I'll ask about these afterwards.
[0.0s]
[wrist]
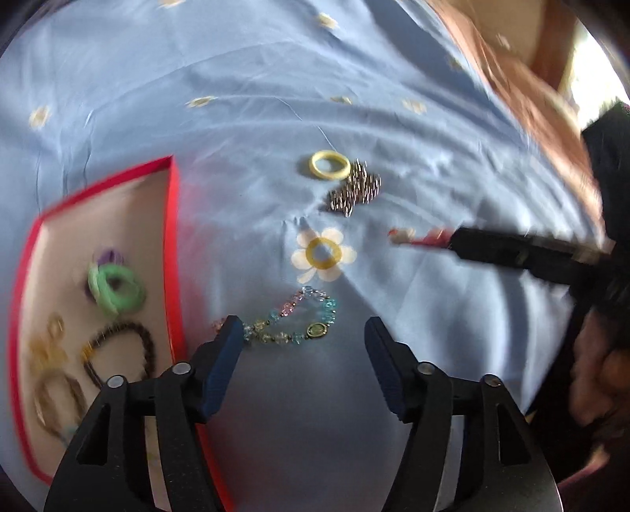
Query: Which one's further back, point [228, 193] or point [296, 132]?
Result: Point [296, 132].
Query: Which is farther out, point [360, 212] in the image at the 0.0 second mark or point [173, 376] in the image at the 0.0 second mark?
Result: Point [360, 212] in the image at the 0.0 second mark.
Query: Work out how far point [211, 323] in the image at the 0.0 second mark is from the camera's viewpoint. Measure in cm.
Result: 14.1 centimetres.
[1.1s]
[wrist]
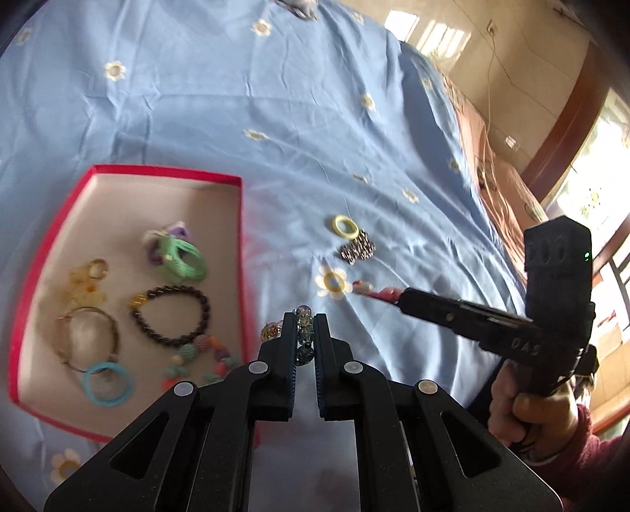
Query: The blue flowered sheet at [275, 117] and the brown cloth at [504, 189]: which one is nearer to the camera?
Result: The blue flowered sheet.
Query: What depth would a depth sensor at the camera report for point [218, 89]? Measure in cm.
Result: 37.7 centimetres.
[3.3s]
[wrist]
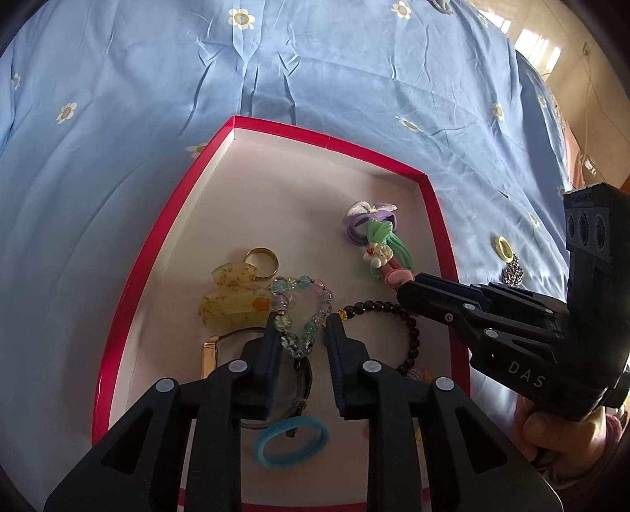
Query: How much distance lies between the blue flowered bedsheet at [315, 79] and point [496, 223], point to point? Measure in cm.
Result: 34.9 centimetres.
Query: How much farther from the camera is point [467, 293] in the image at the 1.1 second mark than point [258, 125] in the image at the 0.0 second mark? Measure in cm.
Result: 8.7 centimetres.
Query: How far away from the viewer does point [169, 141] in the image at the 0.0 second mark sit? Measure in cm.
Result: 23.0 centimetres.
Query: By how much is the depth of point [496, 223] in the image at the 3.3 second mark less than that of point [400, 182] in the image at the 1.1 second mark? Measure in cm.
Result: 25.6 centimetres.
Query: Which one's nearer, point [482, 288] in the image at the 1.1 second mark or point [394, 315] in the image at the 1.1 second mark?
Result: Point [394, 315] in the image at the 1.1 second mark.
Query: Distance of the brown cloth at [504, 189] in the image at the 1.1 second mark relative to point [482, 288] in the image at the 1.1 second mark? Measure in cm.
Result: 94.8 centimetres.
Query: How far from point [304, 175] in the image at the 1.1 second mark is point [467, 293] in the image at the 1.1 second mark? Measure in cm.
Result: 32.6 centimetres.
